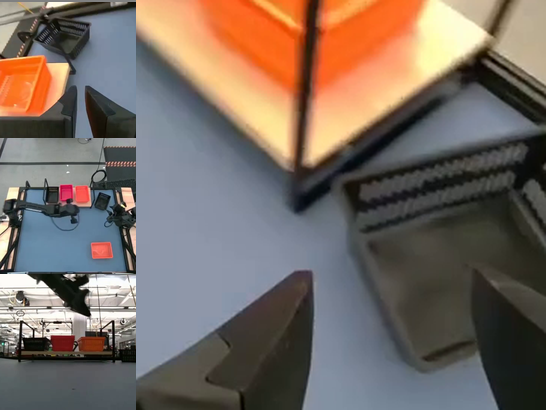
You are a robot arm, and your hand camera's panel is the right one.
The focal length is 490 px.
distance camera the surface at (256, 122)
Around 29.2 cm.
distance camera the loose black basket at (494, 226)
Around 32.2 cm.
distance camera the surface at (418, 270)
Around 29.8 cm.
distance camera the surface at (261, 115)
Around 29.6 cm.
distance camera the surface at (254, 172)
Around 32.4 cm.
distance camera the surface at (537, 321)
Around 7.7 cm.
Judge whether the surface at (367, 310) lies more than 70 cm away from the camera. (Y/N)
N
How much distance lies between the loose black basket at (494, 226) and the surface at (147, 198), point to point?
I get 22.4 cm.
